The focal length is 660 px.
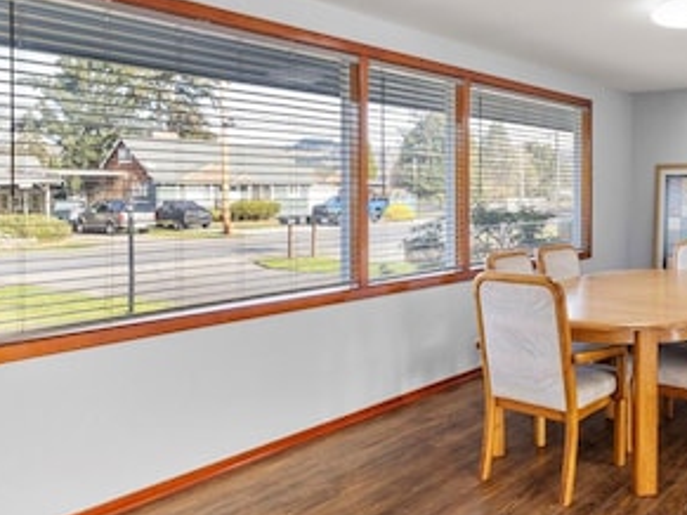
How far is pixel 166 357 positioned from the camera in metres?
3.12

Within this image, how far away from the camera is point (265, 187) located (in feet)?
11.3

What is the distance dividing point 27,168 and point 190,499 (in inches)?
58.3

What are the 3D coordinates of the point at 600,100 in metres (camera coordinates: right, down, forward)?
(2.34, -1.43, 5.62)

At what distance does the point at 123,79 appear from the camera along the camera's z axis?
297 centimetres

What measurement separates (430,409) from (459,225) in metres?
1.25

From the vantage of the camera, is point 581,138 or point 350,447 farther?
point 581,138

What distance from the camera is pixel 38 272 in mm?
2846

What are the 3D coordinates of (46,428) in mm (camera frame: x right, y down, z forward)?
(-1039, 609, 2834)

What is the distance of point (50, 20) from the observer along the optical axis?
2785 mm

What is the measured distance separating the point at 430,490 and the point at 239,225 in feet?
4.95

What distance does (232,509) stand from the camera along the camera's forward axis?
2981 mm

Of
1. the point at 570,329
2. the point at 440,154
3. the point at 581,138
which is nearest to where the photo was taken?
the point at 570,329

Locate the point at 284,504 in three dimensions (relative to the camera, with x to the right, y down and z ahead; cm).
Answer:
(-20, 100, 297)

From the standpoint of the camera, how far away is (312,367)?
3642 millimetres

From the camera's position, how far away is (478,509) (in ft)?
8.99

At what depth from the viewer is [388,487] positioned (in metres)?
3.02

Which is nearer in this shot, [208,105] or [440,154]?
[208,105]

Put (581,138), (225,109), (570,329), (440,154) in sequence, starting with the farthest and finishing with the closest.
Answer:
(581,138), (440,154), (225,109), (570,329)

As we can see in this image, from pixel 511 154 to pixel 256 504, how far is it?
3085 mm

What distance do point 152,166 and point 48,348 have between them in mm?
810

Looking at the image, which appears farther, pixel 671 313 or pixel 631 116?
pixel 631 116

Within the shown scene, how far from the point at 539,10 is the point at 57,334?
2.74 m
